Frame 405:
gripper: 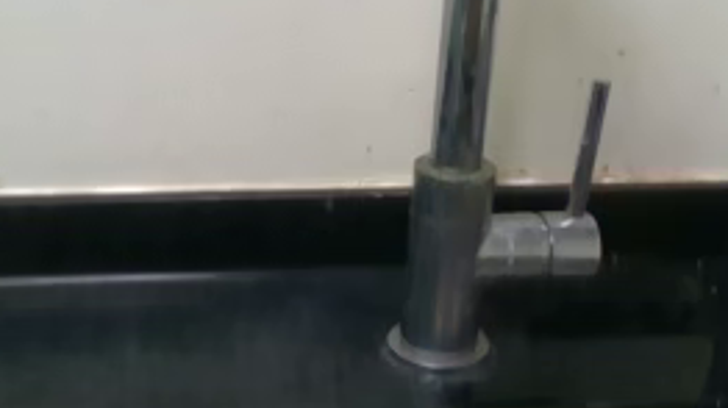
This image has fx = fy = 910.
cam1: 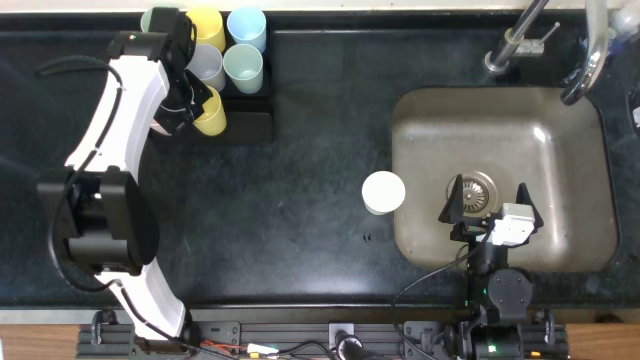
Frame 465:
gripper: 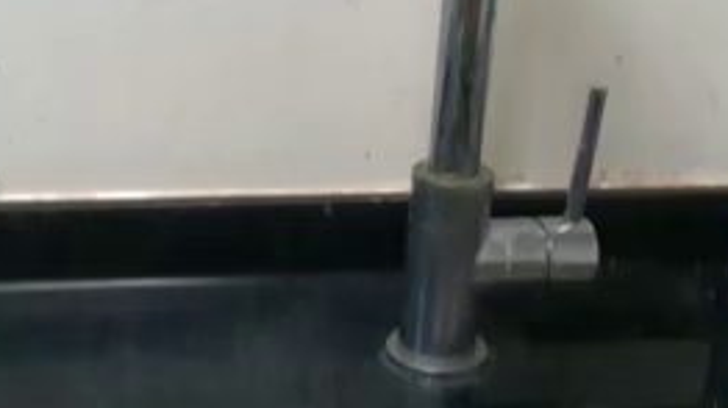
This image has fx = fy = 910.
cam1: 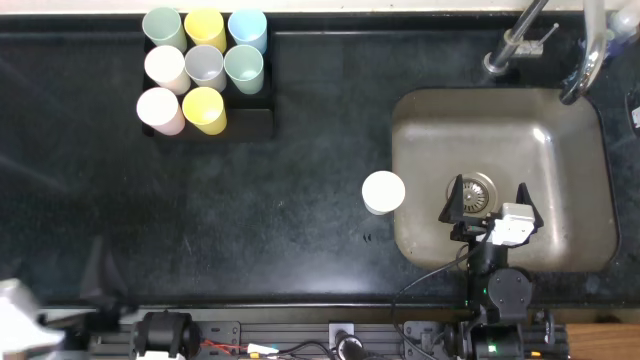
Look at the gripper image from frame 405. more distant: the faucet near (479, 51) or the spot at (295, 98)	the spot at (295, 98)
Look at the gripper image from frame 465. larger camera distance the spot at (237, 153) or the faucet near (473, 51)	the spot at (237, 153)
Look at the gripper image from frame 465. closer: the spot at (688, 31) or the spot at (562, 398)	the spot at (562, 398)
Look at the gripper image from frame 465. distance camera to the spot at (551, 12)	493 mm
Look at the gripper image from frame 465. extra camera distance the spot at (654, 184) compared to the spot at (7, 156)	77 mm
